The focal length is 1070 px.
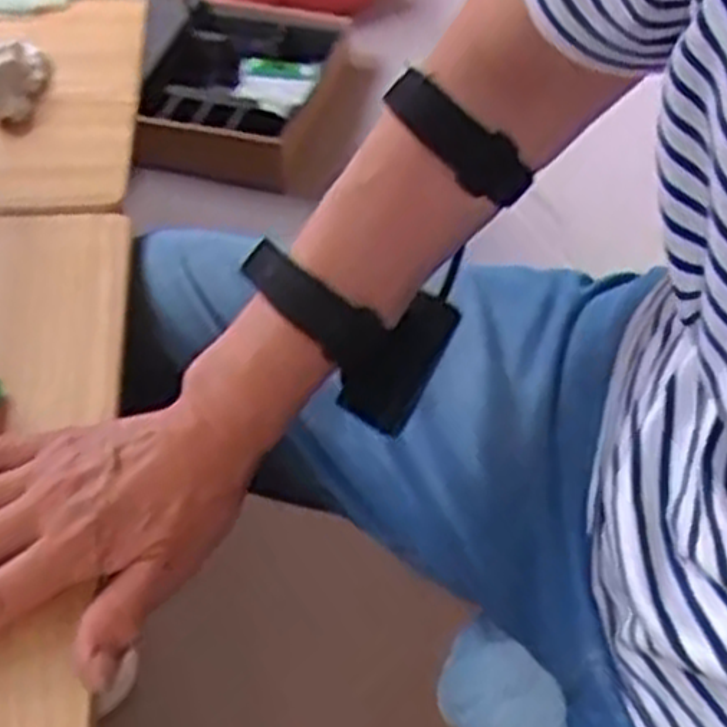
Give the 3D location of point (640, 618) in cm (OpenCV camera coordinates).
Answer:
(9.6, 8.8, 38.3)

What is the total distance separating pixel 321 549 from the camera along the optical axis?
999 mm

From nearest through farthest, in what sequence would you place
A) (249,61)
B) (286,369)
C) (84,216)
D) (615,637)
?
(615,637), (286,369), (84,216), (249,61)

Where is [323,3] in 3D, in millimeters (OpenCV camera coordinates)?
(-61, -557, 1636)

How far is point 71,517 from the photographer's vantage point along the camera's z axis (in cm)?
46.0

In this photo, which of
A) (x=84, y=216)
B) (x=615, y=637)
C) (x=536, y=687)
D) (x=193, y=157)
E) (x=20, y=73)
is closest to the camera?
(x=615, y=637)

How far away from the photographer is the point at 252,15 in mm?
1559

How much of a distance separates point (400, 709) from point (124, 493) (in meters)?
0.58

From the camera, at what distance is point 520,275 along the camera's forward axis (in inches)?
23.10

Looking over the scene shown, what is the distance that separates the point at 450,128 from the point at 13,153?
1.197ft

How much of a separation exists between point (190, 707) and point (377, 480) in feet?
1.40

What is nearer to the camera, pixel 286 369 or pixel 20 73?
pixel 286 369

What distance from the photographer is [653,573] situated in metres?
0.39

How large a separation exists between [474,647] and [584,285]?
210 mm

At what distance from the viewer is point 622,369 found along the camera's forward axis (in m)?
0.47

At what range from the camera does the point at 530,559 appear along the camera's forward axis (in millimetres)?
499

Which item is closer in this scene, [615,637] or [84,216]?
[615,637]

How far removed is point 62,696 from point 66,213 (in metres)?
0.31

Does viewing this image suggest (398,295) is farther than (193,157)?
No

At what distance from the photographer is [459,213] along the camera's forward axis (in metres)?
0.46

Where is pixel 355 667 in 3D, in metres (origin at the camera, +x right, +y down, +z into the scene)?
(-0.008, 0.273, 0.985)

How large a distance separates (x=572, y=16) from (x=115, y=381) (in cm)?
31.6

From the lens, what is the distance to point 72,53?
76.6 centimetres
